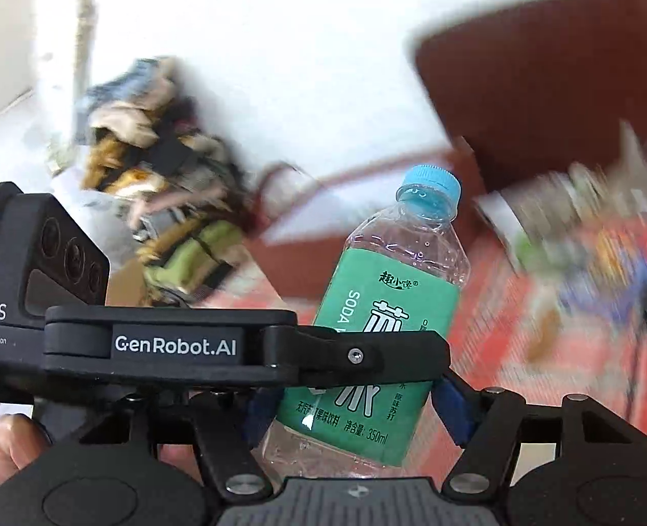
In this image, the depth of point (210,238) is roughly 29 inches.
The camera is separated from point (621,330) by 9 inches.
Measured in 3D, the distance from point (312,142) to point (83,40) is 35 inches.
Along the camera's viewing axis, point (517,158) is 16 inches out.
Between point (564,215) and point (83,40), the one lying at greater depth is point (83,40).
